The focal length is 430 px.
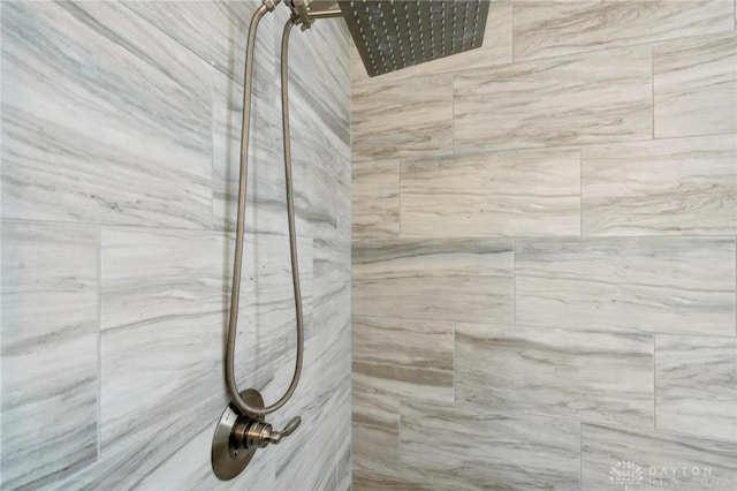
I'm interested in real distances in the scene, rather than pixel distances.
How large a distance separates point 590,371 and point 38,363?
4.11 feet

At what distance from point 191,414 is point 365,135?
100 cm

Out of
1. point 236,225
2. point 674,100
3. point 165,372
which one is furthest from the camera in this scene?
point 674,100

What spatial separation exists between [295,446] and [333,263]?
493 millimetres

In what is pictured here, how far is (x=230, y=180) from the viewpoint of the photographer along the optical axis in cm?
76

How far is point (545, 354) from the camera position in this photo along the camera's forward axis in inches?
48.9

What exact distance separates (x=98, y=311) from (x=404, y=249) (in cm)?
95

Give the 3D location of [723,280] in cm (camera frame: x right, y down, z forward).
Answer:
(91, 9, 110)

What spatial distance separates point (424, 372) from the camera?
135 cm

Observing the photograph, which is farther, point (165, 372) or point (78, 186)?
point (165, 372)

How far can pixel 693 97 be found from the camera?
1126mm

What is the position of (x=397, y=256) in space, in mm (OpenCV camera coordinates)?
(94, 35, 1369)

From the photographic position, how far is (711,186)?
1.11 meters

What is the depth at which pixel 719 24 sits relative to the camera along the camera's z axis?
1.12 metres

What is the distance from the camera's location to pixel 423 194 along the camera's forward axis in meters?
1.34

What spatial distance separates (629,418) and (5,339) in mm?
1365

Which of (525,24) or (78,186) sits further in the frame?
(525,24)

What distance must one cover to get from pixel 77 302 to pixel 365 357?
102cm

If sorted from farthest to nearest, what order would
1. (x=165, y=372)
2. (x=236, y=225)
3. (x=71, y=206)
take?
1. (x=236, y=225)
2. (x=165, y=372)
3. (x=71, y=206)

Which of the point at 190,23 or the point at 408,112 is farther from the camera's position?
the point at 408,112

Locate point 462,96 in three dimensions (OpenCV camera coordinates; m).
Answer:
(0.29, -0.46, 1.32)

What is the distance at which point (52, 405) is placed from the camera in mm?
466

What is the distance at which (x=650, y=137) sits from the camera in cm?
116
